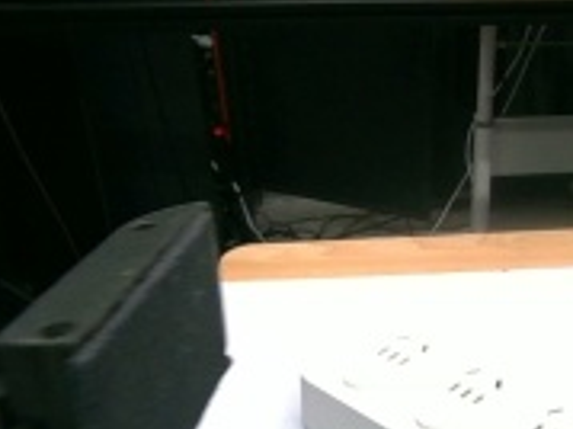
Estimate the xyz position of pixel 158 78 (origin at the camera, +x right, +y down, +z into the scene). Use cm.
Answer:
(-24.8, -27.1, 150.4)

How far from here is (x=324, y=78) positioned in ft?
7.09

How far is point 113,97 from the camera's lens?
1497 millimetres

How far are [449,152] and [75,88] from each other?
1.18 m

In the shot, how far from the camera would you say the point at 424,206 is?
216.2cm

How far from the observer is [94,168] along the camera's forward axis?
4.793 feet

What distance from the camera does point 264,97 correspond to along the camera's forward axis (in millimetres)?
2252

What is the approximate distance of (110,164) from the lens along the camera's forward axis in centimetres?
154.3

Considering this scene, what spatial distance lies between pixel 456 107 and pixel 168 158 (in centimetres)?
97.1

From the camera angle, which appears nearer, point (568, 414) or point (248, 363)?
point (568, 414)

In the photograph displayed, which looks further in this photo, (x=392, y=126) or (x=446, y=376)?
(x=392, y=126)

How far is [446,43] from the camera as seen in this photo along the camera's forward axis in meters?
2.05

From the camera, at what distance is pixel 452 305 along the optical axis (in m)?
0.40

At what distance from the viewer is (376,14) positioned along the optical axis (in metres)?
1.03

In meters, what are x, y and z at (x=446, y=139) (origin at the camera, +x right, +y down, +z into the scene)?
(0.503, -0.237, 2.153)

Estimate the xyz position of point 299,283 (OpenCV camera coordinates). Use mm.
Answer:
(9, 44, 447)

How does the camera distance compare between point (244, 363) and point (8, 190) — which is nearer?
point (244, 363)

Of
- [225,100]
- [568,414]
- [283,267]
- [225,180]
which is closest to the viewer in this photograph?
[568,414]

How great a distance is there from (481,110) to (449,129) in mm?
440

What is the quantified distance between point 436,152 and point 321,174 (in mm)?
379

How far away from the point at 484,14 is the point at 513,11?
0.142 feet

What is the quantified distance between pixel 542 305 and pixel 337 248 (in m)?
0.18

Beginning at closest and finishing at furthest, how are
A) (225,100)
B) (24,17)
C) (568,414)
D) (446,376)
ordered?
(568,414)
(446,376)
(24,17)
(225,100)
